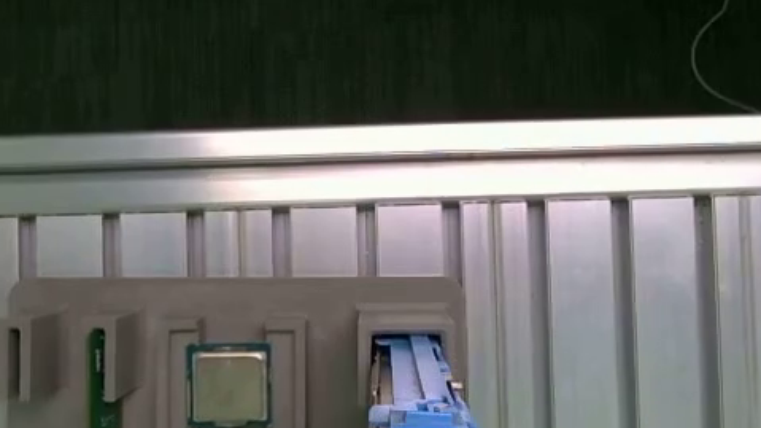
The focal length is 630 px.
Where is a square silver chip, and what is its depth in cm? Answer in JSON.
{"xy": [227, 390], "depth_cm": 27.0}
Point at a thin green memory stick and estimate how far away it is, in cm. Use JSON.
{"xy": [104, 414], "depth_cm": 26.4}
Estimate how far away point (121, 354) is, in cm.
26.5
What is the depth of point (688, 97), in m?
1.122
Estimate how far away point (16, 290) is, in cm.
28.3
